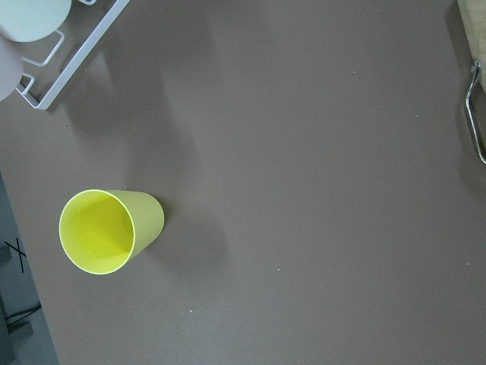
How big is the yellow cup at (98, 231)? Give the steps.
True size ~ 9.6 cm
Opposite edges: (58, 230), (159, 234)
Size in pixels = sqrt((159 - 58)**2 + (234 - 230)**2) = 101 px
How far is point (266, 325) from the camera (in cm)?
37.0
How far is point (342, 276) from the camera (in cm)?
34.9
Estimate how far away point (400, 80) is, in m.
0.326
